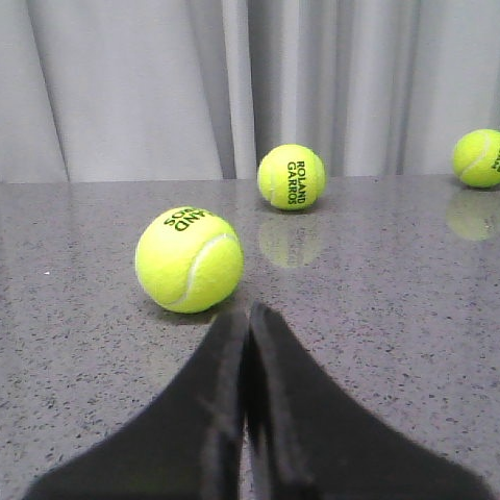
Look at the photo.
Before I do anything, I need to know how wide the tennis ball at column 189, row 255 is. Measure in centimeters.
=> 6.6
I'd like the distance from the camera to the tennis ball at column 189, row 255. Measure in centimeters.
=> 30.0
